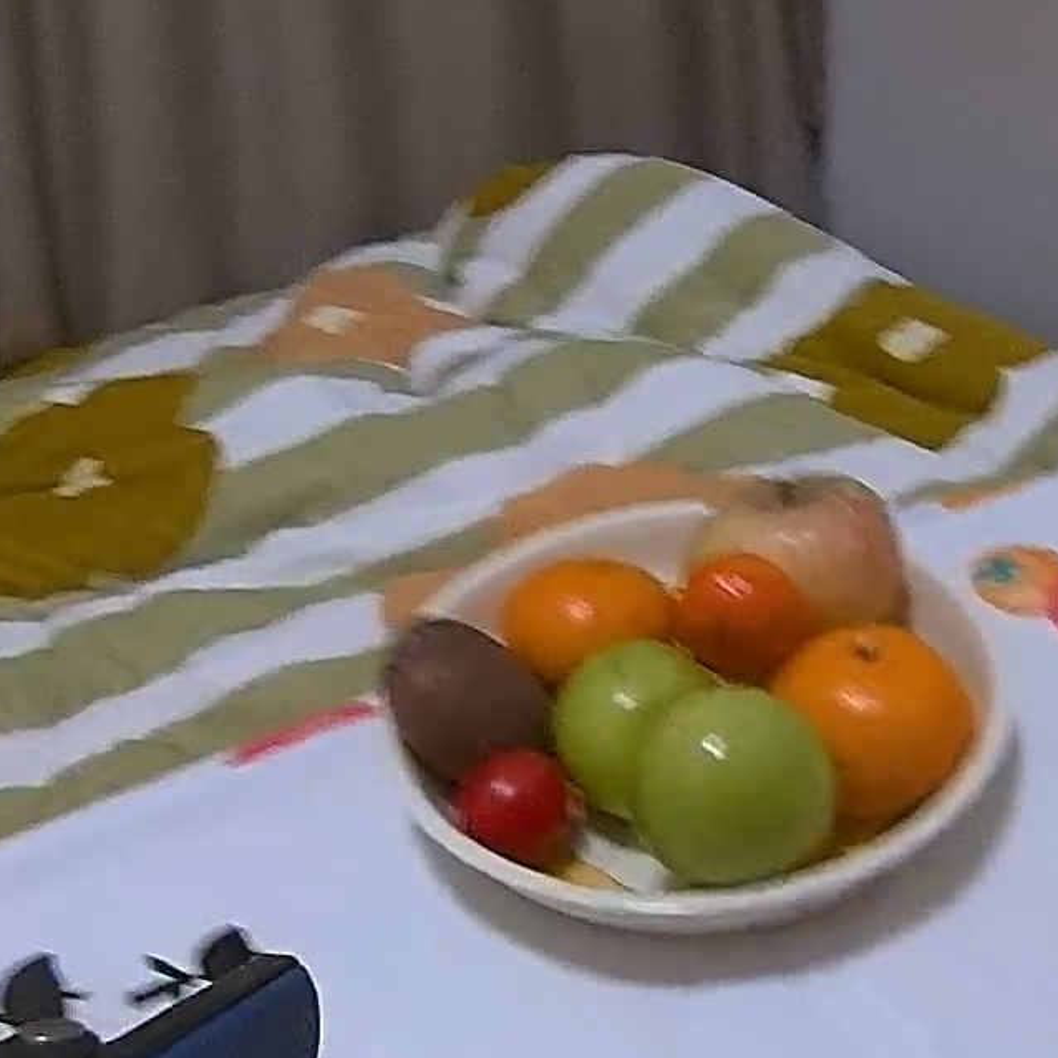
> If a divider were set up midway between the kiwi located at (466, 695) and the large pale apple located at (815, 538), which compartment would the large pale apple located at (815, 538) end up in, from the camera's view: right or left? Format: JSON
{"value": "right"}
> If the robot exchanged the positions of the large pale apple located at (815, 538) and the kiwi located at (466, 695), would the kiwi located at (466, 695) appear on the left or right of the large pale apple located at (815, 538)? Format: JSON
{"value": "right"}
